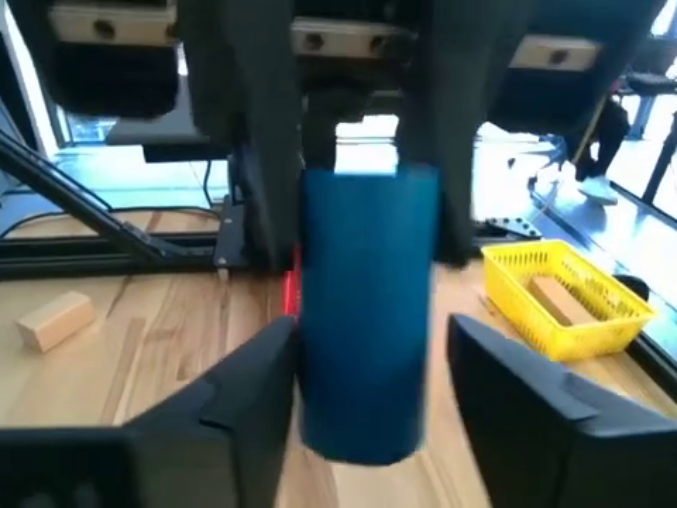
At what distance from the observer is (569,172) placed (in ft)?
11.346

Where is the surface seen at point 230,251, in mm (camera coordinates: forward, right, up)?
(568, -134, 3)

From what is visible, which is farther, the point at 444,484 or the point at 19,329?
the point at 19,329

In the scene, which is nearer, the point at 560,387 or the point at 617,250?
the point at 560,387

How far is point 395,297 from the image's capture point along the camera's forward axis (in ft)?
0.316

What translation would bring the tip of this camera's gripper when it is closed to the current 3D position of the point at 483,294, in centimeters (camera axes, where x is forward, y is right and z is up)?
(43.7, 16.2, -2.9)

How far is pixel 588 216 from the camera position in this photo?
2.886 m

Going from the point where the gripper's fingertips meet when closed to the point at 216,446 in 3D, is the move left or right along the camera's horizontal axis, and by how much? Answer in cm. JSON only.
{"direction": "left", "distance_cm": 2.4}

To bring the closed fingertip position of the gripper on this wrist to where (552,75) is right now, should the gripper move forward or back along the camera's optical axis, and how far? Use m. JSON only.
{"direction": "forward", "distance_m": 0.042}

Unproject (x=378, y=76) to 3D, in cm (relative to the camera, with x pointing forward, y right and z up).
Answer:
(14.6, 1.3, 5.6)

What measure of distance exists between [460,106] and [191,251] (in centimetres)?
50.2

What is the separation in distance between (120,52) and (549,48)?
0.137 meters

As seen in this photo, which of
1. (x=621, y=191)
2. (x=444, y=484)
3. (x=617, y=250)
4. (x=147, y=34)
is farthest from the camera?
(x=621, y=191)

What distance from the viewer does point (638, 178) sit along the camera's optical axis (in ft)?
10.944

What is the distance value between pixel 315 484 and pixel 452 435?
11.9 cm

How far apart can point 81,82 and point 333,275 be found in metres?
0.111

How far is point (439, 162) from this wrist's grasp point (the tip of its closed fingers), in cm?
4.4

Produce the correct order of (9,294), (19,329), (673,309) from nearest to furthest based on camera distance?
1. (19,329)
2. (9,294)
3. (673,309)

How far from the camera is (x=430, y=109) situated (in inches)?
4.54

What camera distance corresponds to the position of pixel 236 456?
6.2cm

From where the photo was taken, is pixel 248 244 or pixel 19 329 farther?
pixel 248 244

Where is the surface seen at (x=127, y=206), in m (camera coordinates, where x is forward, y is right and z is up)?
(0.715, -0.333, 0.074)

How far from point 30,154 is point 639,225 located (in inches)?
124.82

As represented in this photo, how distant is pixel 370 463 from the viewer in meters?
0.100

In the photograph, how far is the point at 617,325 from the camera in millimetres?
451

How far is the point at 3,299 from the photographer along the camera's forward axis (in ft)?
1.643

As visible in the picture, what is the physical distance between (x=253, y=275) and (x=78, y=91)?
0.426 metres
